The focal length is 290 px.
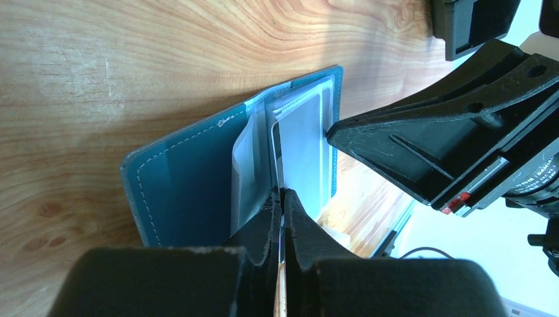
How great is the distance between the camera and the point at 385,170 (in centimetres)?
18.3

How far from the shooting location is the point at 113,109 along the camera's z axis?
0.088 meters

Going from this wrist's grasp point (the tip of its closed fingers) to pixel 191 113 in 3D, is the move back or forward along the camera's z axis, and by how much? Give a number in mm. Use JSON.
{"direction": "back", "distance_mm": 37}

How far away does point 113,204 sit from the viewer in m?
0.097

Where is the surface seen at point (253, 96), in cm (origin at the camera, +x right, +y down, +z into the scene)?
(-1.4, -3.0, 13.2)

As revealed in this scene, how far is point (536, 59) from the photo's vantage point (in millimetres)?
149

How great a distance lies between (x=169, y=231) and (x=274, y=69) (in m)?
0.090

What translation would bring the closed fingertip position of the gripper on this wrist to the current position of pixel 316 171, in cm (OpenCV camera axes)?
(2.2, -1.1, 3.6)

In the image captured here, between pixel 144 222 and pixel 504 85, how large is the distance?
0.618 ft

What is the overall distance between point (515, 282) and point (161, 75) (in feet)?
2.895

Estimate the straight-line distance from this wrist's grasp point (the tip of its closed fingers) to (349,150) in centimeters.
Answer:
5.6

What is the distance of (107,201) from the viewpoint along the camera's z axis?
96 mm

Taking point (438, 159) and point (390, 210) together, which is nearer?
point (438, 159)

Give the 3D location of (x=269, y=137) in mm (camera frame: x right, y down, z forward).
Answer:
(-7, -11, 132)

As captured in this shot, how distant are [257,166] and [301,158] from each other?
36 millimetres

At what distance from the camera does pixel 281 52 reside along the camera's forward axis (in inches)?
5.64

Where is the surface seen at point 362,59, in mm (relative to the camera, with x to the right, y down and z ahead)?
(62, -80, 224)

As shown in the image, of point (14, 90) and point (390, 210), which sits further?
point (390, 210)

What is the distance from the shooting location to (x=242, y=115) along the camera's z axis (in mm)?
125

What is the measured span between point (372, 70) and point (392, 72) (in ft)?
0.183

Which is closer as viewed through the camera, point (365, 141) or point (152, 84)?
point (152, 84)

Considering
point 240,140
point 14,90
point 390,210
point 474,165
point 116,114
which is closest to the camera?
point 14,90

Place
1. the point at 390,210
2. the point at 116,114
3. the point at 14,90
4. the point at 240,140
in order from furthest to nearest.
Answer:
the point at 390,210 → the point at 240,140 → the point at 116,114 → the point at 14,90

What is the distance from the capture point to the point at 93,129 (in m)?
0.085

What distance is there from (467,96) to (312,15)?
0.326 ft

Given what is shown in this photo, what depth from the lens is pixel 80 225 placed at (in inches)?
3.58

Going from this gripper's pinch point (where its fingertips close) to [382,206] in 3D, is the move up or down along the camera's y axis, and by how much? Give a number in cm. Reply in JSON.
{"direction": "down", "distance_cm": 5.3}
